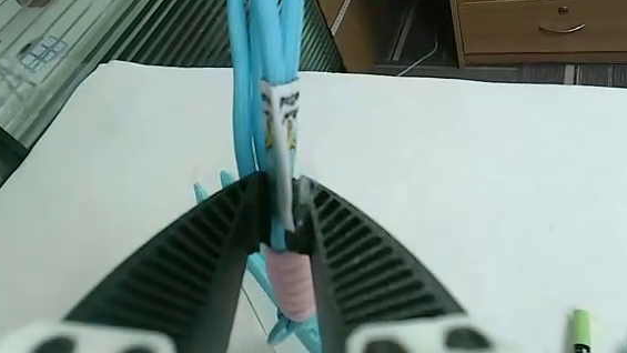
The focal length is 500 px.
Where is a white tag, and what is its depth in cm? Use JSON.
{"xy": [281, 99], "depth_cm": 12.6}
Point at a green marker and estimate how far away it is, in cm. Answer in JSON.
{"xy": [582, 321], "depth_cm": 34.5}
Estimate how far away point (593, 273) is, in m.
0.37
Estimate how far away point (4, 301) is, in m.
0.54
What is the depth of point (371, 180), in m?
0.49
